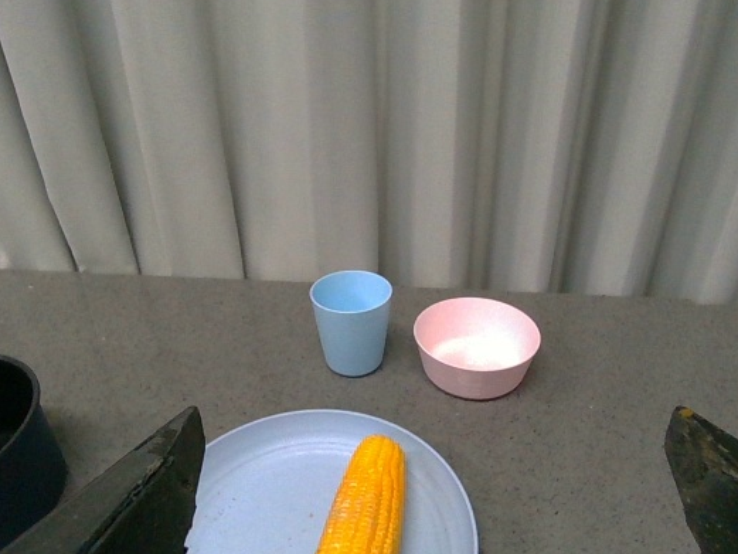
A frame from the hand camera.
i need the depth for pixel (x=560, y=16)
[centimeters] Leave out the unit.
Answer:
55.4
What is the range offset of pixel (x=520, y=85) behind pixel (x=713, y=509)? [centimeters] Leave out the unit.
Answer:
52.4
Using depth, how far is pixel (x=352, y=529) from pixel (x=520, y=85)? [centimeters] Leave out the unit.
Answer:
48.2
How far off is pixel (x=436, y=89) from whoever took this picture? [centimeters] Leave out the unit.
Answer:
59.5
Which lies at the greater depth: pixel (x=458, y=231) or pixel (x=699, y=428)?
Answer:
pixel (x=458, y=231)
